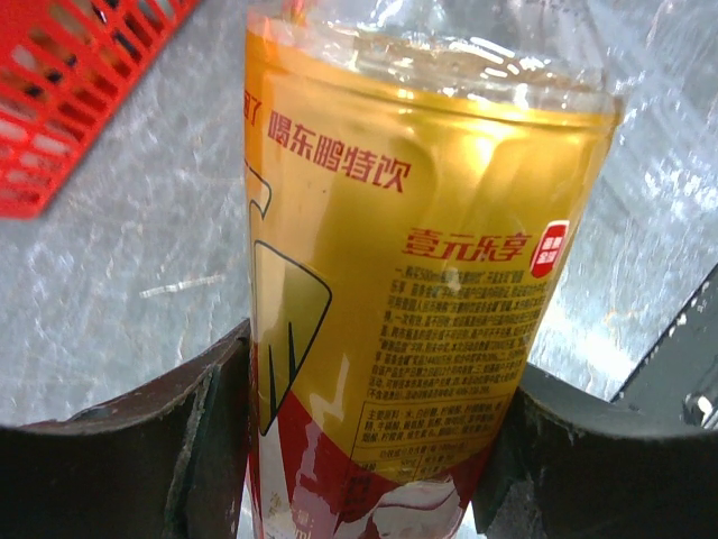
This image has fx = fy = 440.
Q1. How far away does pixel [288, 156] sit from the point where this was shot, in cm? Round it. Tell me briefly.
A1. The distance from the camera to pixel [288, 156] is 7 centimeters.

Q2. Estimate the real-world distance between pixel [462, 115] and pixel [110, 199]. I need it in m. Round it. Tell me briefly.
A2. The vector from pixel [462, 115] to pixel [110, 199] has a length of 0.37 meters.

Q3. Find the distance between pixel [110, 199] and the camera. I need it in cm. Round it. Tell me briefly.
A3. Pixel [110, 199] sits 35 centimeters from the camera.

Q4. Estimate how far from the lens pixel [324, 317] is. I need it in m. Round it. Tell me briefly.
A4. Pixel [324, 317] has a depth from the camera of 0.07 meters.

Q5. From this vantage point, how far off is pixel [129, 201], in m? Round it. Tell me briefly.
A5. The camera is separated from pixel [129, 201] by 0.35 meters.

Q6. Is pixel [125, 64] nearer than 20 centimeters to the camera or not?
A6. Nope.

